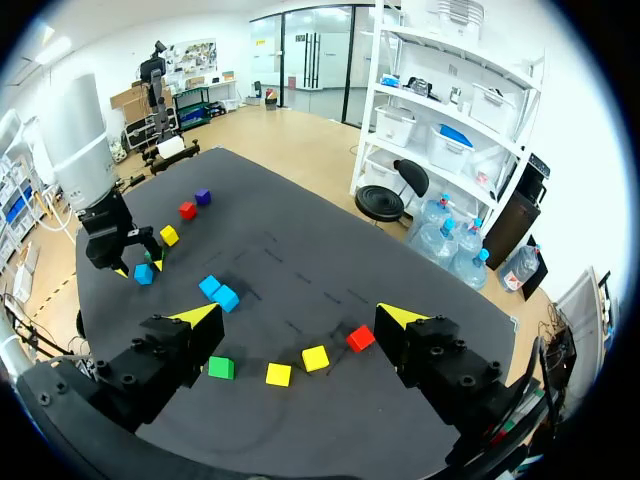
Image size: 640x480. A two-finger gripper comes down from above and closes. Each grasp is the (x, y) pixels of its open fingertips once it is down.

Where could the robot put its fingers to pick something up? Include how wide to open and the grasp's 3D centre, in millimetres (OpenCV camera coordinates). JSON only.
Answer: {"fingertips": [[296, 364], [331, 356]], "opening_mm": 53, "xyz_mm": [12, 190, 273]}

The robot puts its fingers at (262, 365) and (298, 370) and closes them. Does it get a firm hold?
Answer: Yes

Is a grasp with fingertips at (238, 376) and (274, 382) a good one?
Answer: No

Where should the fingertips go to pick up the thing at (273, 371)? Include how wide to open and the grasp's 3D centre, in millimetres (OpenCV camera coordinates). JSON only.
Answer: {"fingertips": [[261, 374], [297, 377]], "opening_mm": 52, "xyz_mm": [-39, 207, 253]}

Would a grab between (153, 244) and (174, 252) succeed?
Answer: No

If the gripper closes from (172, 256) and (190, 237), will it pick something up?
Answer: No

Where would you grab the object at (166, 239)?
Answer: [[160, 246], [179, 230]]

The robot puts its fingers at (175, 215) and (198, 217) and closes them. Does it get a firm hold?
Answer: Yes

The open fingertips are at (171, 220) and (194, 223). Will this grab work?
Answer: No

